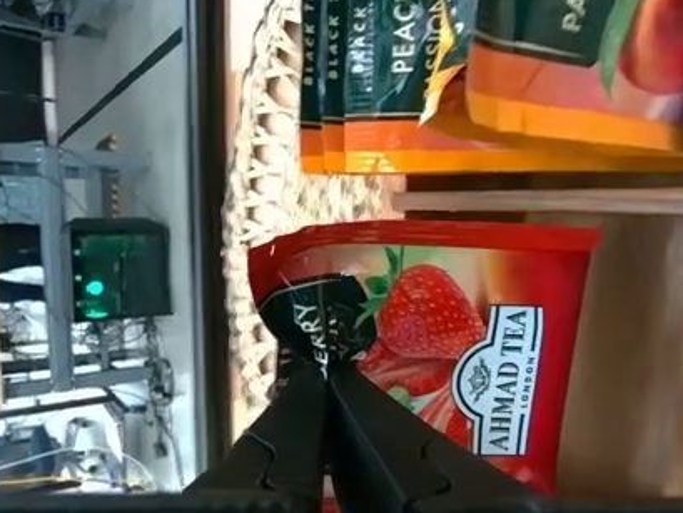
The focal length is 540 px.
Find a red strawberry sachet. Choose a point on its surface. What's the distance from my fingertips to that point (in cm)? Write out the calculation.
Where the fingertips would meet: pixel (328, 392), depth ~ 11.0 cm
Red strawberry sachet: pixel (436, 301), depth ~ 10.8 cm
Forward = object depth - fingertip depth = 10.8 - 11.0 = -0.2 cm
Right of the fingertips ~ 2.1 cm
Down from the fingertips ~ -1.8 cm
Straight-line distance = sqrt(forward**2 + right**2 + down**2) = sqrt((-0.2)**2 + 2.1**2 + (-1.8)**2) = 2.8 cm
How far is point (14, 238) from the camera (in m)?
2.627
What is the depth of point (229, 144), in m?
0.327
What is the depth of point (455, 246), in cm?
10.6
